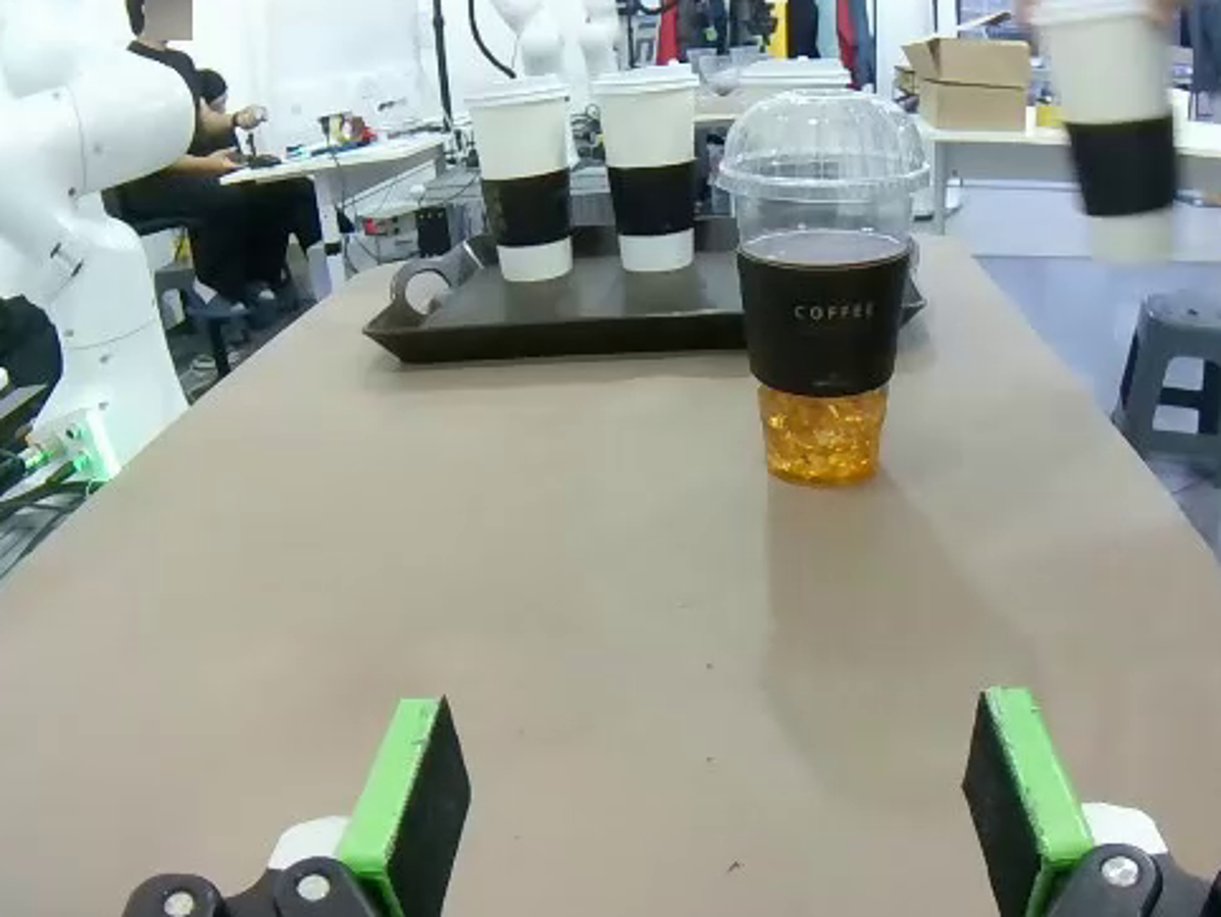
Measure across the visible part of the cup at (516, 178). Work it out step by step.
True size ≈ 7.2 cm
Edges: (483, 179), (569, 178)
Size in the image = √((569 - 483)² + (179 - 178)²) = 86 px
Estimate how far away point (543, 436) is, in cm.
49.8
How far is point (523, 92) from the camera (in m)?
0.685
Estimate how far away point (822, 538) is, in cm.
39.2
